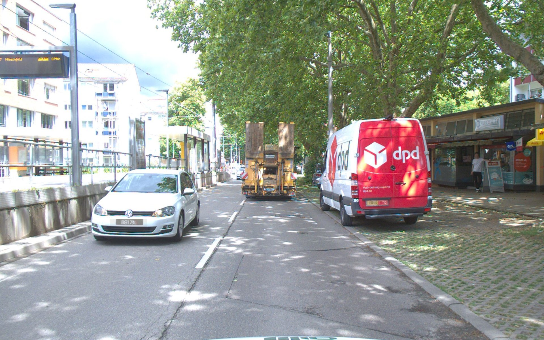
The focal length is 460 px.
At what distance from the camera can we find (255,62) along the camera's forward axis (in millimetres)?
17047

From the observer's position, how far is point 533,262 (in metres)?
7.02

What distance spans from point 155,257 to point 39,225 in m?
2.88

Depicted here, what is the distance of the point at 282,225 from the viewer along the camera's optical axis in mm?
12287

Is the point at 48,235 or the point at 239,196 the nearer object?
the point at 48,235

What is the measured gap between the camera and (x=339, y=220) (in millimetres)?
13322

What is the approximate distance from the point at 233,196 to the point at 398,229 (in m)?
14.3

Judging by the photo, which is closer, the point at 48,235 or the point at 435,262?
the point at 435,262

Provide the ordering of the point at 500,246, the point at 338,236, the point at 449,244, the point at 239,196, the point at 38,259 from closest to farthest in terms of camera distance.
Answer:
the point at 38,259 < the point at 500,246 < the point at 449,244 < the point at 338,236 < the point at 239,196

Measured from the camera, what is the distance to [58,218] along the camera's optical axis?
32.6 ft

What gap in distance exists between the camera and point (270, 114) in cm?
3103

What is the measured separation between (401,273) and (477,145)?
1997cm

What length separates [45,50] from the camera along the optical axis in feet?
36.3

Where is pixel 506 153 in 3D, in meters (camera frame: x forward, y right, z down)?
(23.29, 11.72, -0.64)

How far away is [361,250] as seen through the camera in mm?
8593

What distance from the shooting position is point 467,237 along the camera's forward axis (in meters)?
9.23

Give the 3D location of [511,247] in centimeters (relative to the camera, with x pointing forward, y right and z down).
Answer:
(812, 418, 135)

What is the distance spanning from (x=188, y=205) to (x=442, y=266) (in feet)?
18.4

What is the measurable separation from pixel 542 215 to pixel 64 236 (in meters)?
11.6

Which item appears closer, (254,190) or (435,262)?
(435,262)

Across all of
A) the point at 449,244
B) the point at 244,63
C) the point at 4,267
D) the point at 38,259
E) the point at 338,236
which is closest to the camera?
the point at 4,267

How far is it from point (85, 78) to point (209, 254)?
69.9 metres

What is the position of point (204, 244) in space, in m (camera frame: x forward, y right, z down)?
(9.19, -1.46, 1.48)
